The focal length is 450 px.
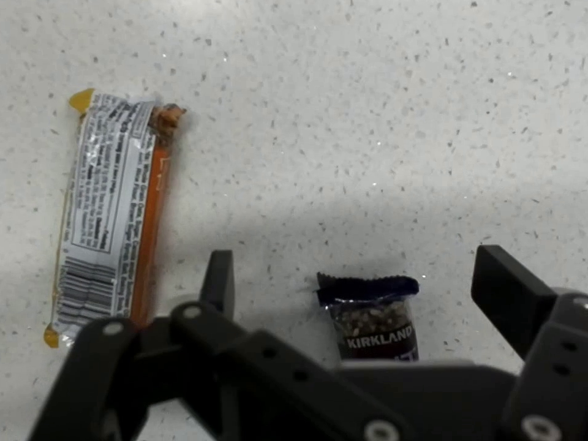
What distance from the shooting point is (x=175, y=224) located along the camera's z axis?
0.21 metres

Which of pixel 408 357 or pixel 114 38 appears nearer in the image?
pixel 114 38

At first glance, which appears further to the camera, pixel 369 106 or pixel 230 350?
pixel 369 106

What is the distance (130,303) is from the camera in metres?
0.19

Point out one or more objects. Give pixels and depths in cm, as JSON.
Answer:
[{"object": "dark plastic-wrapped Kirkland bar", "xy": [374, 321], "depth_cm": 20.7}, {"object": "silver-and-orange foil bar", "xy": [109, 209], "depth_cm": 18.1}]

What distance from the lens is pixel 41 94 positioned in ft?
0.64

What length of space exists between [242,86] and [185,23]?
0.04 meters

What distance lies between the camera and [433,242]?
8.42 inches

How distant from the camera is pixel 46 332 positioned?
8.09 inches

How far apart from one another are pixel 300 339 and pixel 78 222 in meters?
0.12

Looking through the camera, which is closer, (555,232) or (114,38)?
(114,38)

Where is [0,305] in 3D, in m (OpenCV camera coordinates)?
(-0.149, 0.043, 0.219)

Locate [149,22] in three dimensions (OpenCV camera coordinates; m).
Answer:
(-0.062, -0.085, 0.188)

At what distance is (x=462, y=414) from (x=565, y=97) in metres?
0.17

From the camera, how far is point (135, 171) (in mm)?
178

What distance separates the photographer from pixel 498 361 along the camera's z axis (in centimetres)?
23.0

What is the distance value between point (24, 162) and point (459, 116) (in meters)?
0.20

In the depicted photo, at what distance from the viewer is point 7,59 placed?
0.626 feet
